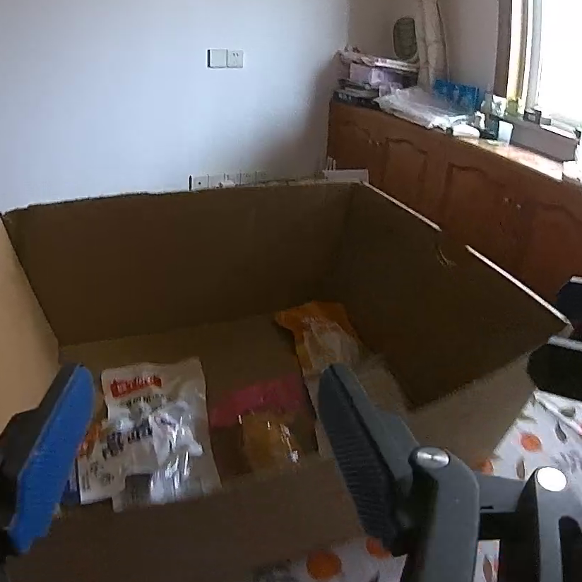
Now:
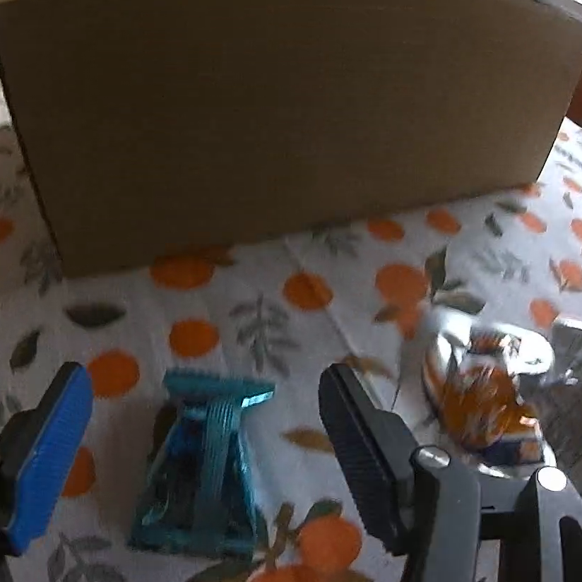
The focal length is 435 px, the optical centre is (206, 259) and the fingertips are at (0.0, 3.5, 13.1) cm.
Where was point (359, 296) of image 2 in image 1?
out of view
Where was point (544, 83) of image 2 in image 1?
[503, 386]
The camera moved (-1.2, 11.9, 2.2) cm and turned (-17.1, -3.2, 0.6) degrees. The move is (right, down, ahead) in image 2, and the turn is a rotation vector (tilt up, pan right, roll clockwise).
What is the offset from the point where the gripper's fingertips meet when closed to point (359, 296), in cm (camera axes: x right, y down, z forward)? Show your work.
In image 1: out of view, so can't triangulate
Depth: about 17.5 cm
Right of the camera: about 6.4 cm
Down from the camera: about 1.6 cm
From the fingertips = (right, down, depth) - fingertips = (6.4, 1.6, 17.5) - (0.0, 3.5, 13.1) = (6.4, -1.9, 4.4) cm
If I closed now, would that point be between the fingertips? no
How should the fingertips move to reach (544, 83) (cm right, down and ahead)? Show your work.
In image 1: (503, 386)
Lens distortion: too large to triangulate
Depth: about 16.8 cm
Right of the camera: about 18.4 cm
Down from the camera: about -9.5 cm
From the fingertips = (right, down, depth) - fingertips = (18.4, -9.5, 16.8) - (0.0, 3.5, 13.1) = (18.4, -13.0, 3.7) cm
If I closed now, would that point be between the fingertips? no
